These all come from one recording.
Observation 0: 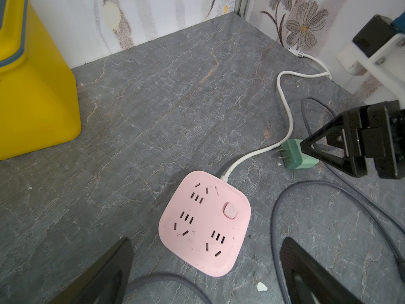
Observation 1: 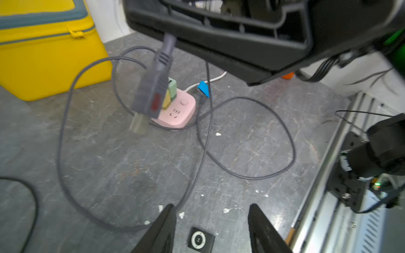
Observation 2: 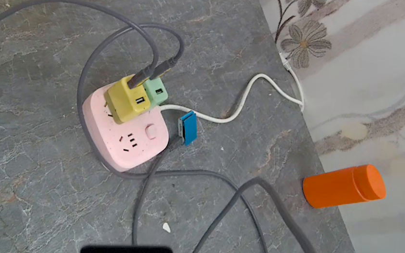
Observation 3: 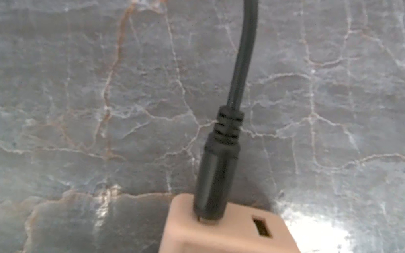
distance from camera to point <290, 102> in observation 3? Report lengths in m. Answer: 0.091 metres
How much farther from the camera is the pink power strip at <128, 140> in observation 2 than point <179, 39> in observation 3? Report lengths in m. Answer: 0.287 metres
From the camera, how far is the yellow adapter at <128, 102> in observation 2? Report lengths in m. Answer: 0.339 metres
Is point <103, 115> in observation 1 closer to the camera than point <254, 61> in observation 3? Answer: No
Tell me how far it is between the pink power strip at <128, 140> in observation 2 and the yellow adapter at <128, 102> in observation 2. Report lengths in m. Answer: 0.054 metres
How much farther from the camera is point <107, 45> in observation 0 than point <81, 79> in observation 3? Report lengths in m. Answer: 0.293 metres
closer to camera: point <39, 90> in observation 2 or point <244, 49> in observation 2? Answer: Point <39, 90> in observation 2
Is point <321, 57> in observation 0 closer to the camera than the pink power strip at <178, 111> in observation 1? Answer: No
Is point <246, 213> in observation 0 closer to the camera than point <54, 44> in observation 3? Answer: No
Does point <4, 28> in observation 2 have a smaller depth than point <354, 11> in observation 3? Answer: No
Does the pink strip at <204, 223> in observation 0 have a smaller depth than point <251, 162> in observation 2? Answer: Yes
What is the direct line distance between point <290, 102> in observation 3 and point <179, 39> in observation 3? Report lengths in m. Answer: 0.042 metres
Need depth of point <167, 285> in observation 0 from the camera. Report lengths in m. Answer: 0.196 metres
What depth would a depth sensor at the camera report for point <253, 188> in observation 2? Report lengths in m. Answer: 0.566 metres
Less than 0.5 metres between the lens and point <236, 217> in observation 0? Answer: Yes
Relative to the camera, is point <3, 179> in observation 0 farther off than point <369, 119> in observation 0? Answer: Yes
